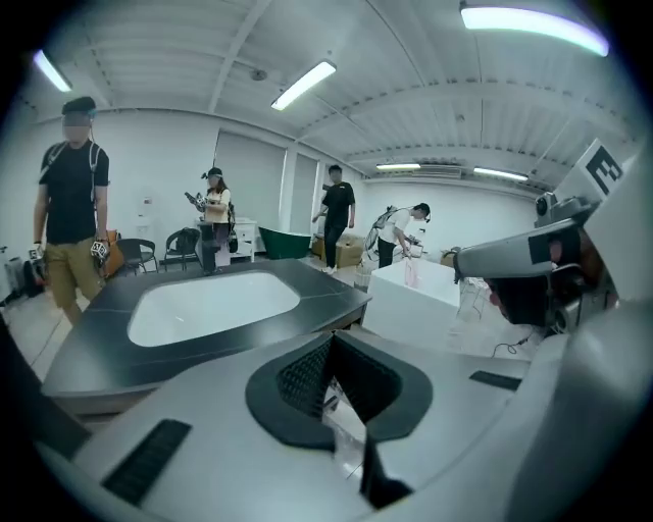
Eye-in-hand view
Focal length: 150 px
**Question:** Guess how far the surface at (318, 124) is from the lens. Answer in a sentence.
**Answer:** The distance from the camera to the surface at (318, 124) comes out to 2.46 m.

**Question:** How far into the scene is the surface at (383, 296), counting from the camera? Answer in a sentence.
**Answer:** From the viewpoint of this photo, the surface at (383, 296) is 1.26 m away.

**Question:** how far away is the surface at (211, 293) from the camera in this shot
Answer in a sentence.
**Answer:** In this image, the depth of the surface at (211, 293) is roughly 0.43 m.

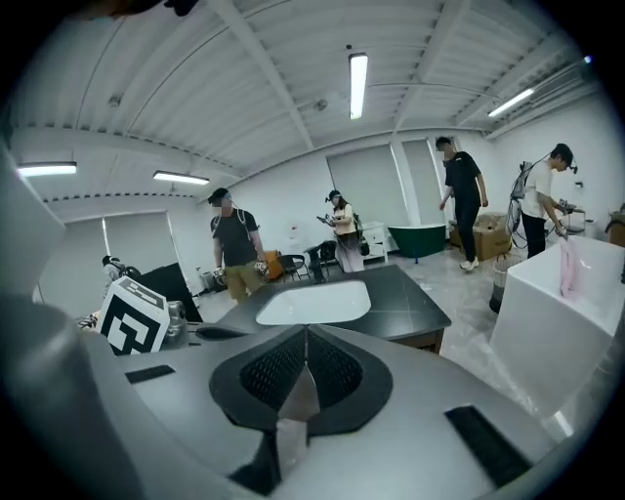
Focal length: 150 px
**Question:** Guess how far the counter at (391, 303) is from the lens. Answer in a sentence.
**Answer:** The distance from the camera to the counter at (391, 303) comes out to 0.42 m.

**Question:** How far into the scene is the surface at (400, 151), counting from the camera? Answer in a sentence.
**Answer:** From the viewpoint of this photo, the surface at (400, 151) is 2.70 m away.

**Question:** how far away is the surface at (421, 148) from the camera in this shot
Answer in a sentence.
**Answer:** In this image, the depth of the surface at (421, 148) is roughly 2.64 m.

